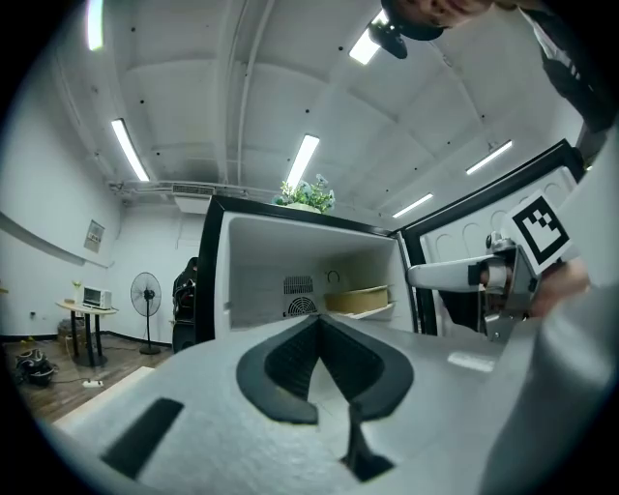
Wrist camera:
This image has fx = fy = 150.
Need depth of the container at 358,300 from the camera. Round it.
About 1 ft.

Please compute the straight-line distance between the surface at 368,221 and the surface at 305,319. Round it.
Approximately 15 ft.

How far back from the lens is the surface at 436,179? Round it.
It's 11 ft away.

